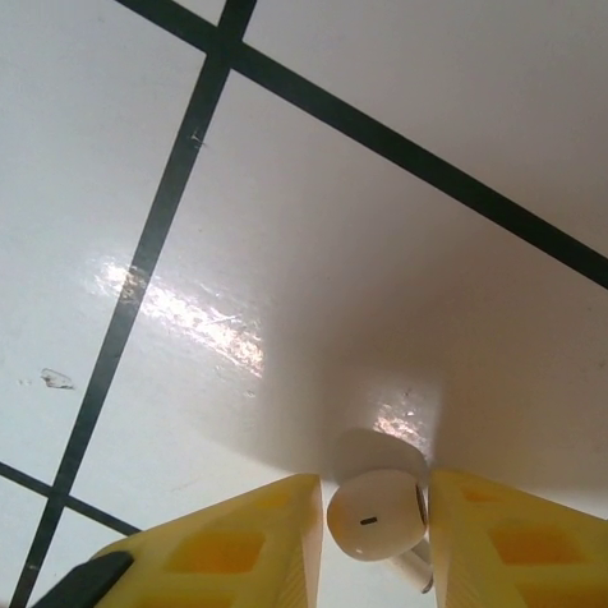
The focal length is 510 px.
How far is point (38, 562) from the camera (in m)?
0.121
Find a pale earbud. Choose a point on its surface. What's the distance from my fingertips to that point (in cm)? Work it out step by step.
Where the fingertips would meet: at (373, 498), depth ≈ 9.3 cm
Pale earbud: at (376, 516), depth ≈ 9.3 cm
Forward = object depth − fingertip depth = 9.3 − 9.3 = 0.0 cm
Right of the fingertips ≈ 0.0 cm
Down from the fingertips ≈ 0.3 cm
Distance = √(forward² + right² + down²) = √(0.0² + 0.0² + 0.3²) = 0.3 cm
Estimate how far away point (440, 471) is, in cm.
8.8
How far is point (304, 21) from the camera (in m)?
0.069
